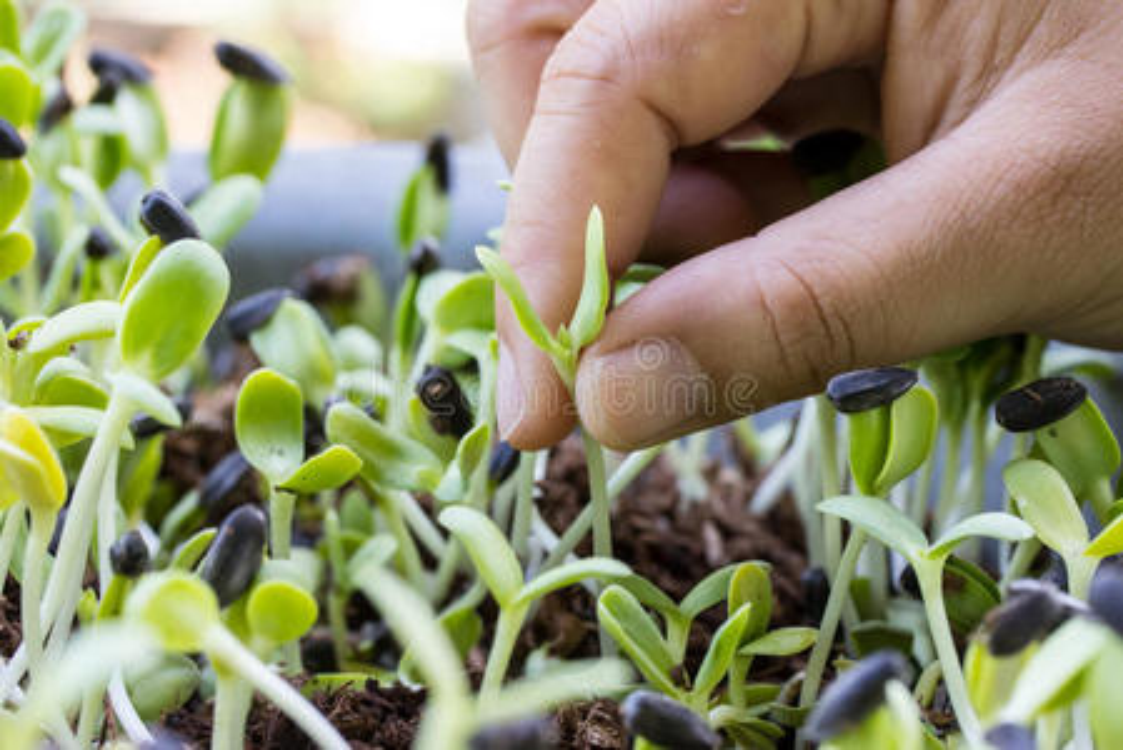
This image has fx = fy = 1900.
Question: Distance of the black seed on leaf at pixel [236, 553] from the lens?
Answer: 200 millimeters

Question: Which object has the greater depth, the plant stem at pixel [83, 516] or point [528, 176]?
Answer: point [528, 176]

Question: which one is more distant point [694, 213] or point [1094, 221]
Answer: point [694, 213]

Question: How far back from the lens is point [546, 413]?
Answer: 238 millimeters

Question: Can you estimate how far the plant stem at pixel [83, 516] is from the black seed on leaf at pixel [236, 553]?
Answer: 21 millimeters

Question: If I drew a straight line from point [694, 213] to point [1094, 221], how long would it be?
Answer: 83 millimeters

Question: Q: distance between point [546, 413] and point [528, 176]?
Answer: 34 millimeters

